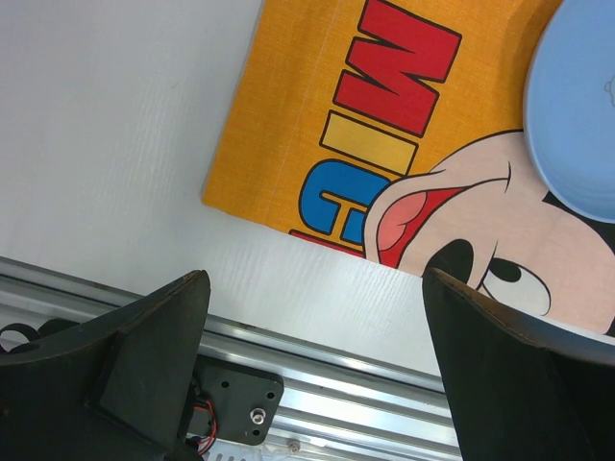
Camera-wise, the point at (563, 417) or the point at (91, 219), which is closer?
=> point at (563, 417)
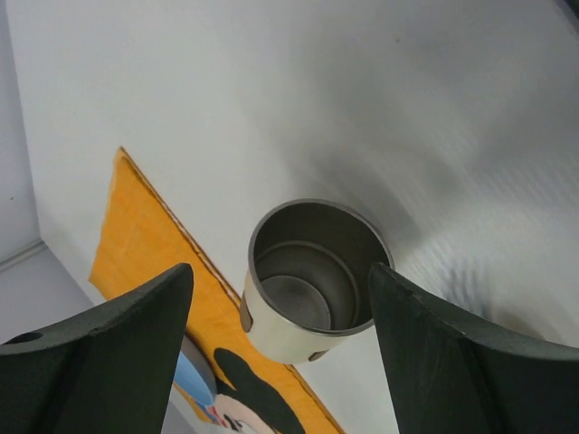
Camera-wise, the point at (184, 358) or the point at (156, 320), which is closer?
=> point at (156, 320)
